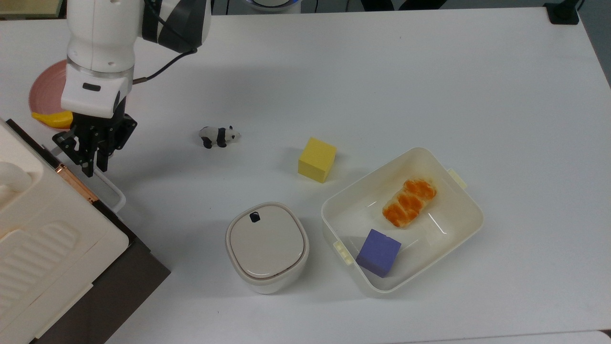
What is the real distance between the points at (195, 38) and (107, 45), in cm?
13.1
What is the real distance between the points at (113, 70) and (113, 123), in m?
0.101
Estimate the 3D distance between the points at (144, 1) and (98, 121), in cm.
18.6
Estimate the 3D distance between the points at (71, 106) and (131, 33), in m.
0.123
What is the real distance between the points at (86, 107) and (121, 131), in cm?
17.5
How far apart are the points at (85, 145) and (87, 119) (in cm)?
7.5
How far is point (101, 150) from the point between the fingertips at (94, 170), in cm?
4.3
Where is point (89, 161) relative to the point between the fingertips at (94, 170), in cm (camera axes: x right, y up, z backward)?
1.3, 1.4, 4.3
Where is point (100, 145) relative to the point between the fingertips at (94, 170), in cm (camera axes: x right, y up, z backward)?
1.8, 4.3, 1.9
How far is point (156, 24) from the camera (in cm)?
61.0
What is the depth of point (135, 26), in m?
0.558
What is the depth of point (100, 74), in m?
0.571
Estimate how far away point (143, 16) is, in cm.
60.3
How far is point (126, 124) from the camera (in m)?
0.723
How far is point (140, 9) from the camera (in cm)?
55.7
